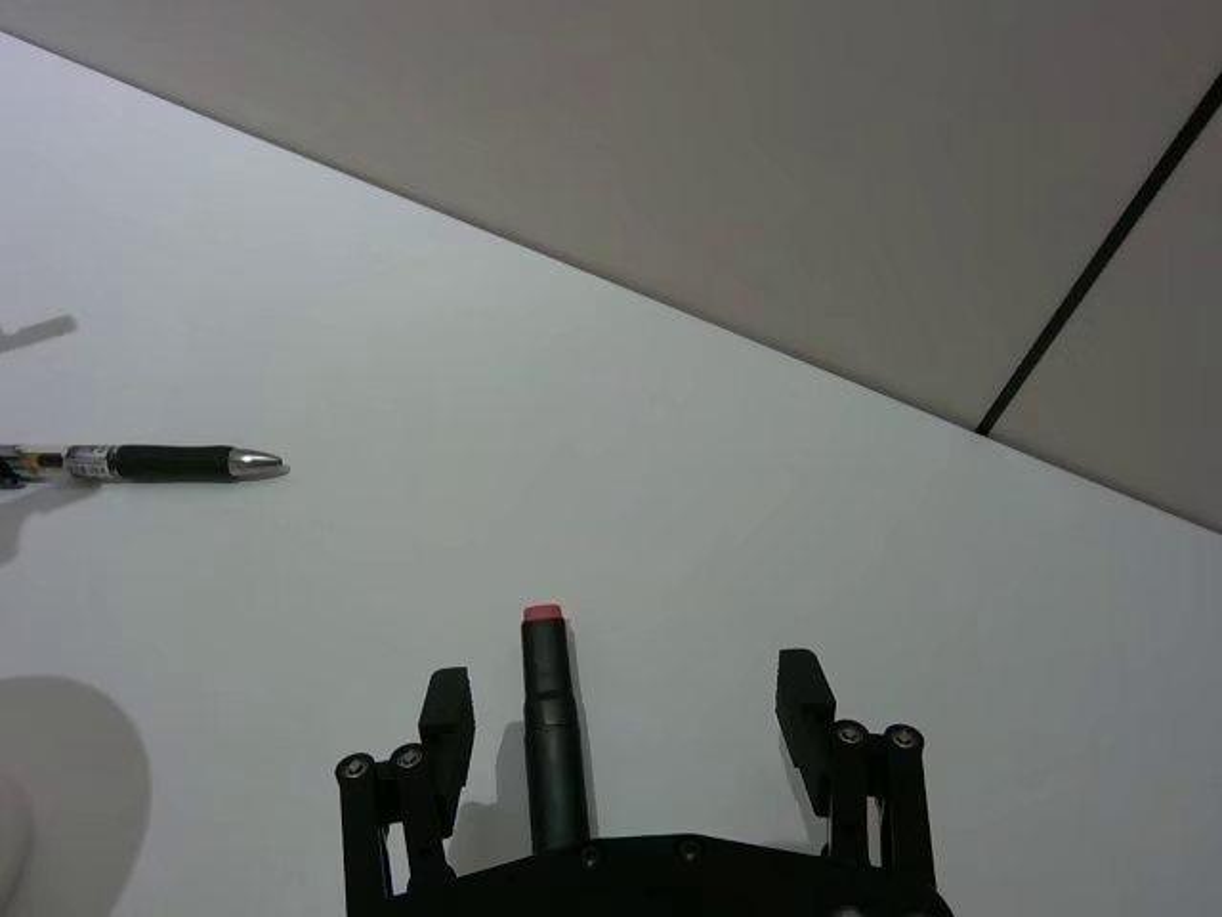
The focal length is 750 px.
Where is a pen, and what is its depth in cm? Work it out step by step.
Position in the image: (554, 730)
Opposite edges: (526, 729), (578, 725)
Size in the image = sqrt((578 - 526)^2 + (729 - 725)^2) = 52 px
Physical size ≈ 1.5 cm
Distance from the camera = focal length * physical size / size in the image = 750 * 1.5 / 52 = 21.6 cm
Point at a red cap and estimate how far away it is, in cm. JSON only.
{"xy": [541, 612], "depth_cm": 23.4}
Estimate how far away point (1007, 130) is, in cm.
20.2
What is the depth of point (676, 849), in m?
0.115
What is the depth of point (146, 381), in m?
0.306
